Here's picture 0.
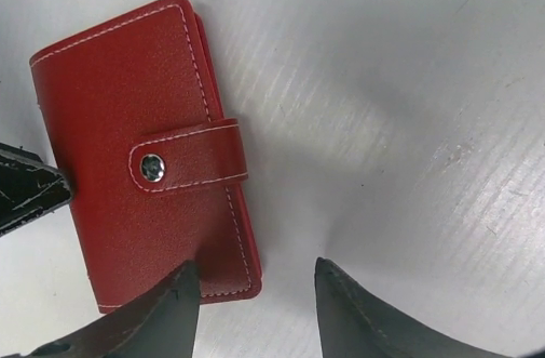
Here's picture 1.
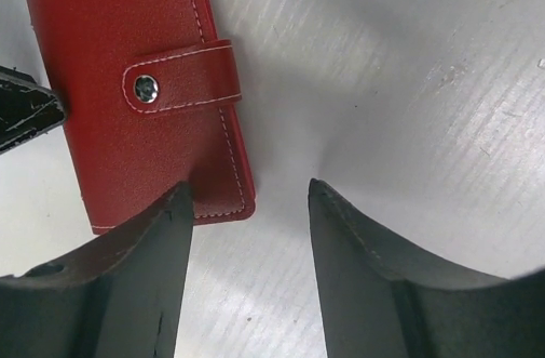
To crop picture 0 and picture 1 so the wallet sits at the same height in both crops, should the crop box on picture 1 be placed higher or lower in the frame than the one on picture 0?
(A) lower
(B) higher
(B) higher
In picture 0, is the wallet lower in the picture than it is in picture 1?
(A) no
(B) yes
(B) yes
